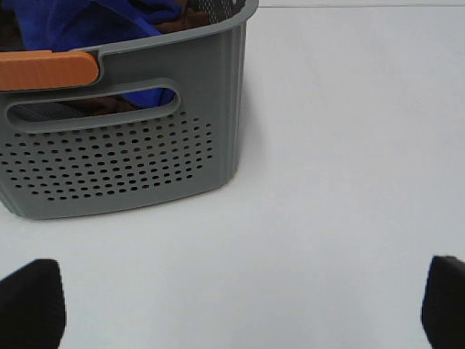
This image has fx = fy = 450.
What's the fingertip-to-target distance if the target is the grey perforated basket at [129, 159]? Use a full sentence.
Distance from the claw tips to the grey perforated basket is estimated at 28.2 cm.

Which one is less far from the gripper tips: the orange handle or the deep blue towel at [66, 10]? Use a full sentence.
Measured against the orange handle and the deep blue towel, the gripper tips sit closer to the orange handle.

